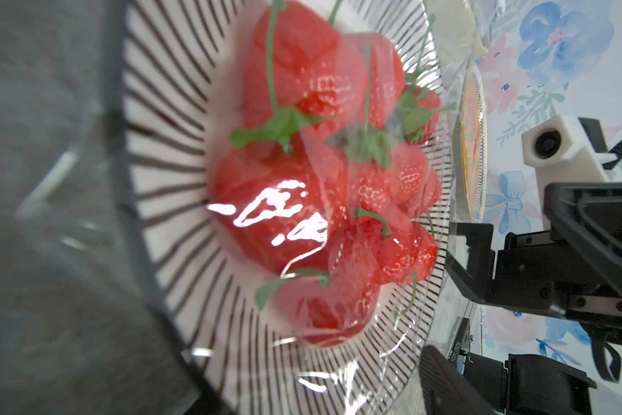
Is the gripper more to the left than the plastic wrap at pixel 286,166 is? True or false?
false

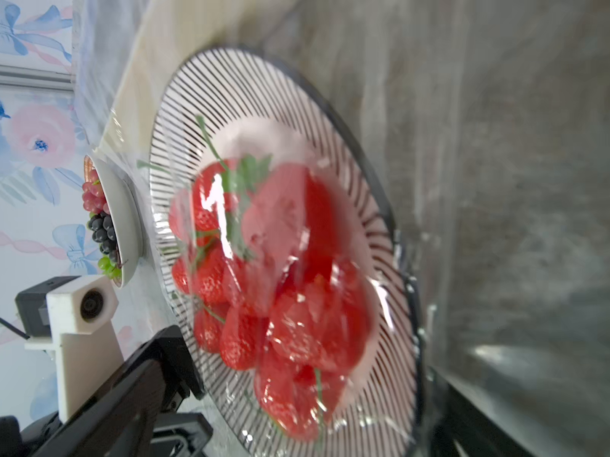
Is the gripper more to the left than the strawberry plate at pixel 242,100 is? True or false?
false

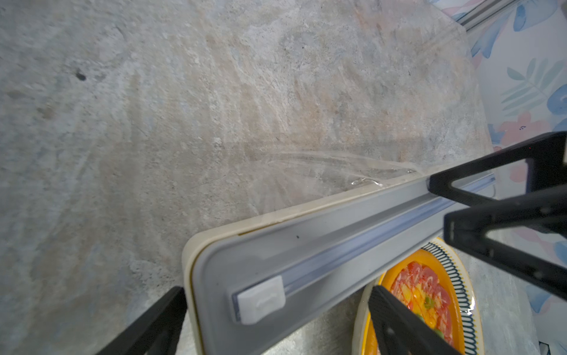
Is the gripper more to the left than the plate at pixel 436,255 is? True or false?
true

